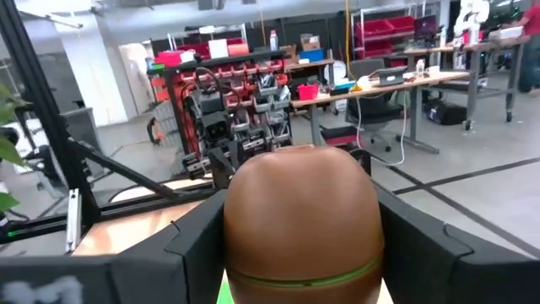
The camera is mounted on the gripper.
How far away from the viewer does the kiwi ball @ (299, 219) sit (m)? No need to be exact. Around 0.07 meters.
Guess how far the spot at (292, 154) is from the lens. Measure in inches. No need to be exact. Around 3 inches.
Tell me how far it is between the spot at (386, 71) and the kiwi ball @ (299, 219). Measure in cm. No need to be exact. Around 247 centimeters.
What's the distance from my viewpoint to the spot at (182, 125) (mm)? Around 2315 millimeters.
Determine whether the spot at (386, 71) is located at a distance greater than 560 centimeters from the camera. Nope.
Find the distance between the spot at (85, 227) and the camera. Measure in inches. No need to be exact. Around 26 inches.
